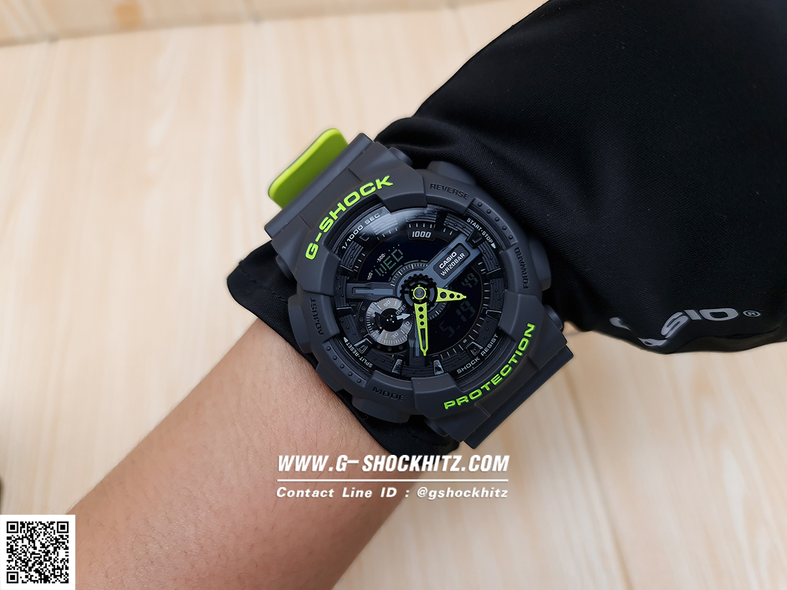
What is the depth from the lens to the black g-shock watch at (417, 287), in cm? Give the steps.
Opposite edges: (283, 171), (518, 406)
Actual span across the view ~ 8.2 cm
Span in pixels = sqrt((518 - 283)**2 + (406 - 171)**2) = 332 px
Focal length ~ 570 px
Depth = focal length * actual span / span in pixels = 570 * 8.2 / 332 = 14.1 cm
